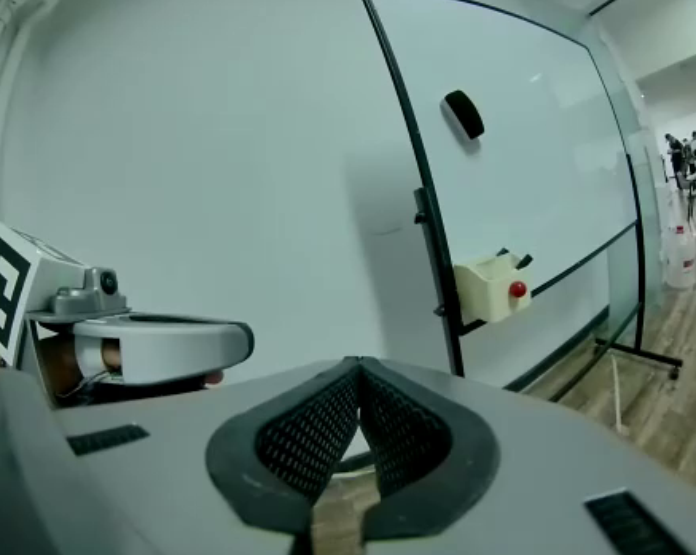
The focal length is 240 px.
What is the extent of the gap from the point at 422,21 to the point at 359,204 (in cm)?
58.8

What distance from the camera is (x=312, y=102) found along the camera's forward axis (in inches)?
26.47

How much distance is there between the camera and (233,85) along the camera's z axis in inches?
23.19

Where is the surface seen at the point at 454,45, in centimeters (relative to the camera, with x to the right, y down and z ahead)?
(27.2, -57.7, 40.1)

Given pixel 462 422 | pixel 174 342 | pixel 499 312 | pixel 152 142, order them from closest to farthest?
pixel 462 422
pixel 174 342
pixel 499 312
pixel 152 142

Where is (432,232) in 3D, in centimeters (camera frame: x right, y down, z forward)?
(16.9, -8.6, 45.8)

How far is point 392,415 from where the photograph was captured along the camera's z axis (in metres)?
0.092

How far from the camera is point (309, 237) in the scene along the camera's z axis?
78.1 centimetres

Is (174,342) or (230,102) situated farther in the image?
(230,102)

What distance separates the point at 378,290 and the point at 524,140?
0.670m

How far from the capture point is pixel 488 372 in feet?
3.629

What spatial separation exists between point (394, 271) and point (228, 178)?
0.653 meters

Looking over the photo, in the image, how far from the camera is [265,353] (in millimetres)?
815

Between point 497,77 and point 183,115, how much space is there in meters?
0.948

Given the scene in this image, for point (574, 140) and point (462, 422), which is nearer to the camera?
point (462, 422)

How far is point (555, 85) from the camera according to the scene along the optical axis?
1.546ft

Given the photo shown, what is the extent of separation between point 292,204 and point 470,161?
0.540 metres

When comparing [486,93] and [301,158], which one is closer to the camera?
[486,93]

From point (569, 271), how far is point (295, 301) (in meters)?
0.866

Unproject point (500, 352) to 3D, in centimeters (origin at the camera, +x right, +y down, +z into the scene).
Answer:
(76.8, 40.6, 110.4)

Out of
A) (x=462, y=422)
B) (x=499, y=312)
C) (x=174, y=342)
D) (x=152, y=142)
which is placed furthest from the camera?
(x=152, y=142)

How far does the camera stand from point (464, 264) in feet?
1.506

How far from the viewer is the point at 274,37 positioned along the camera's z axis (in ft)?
1.899
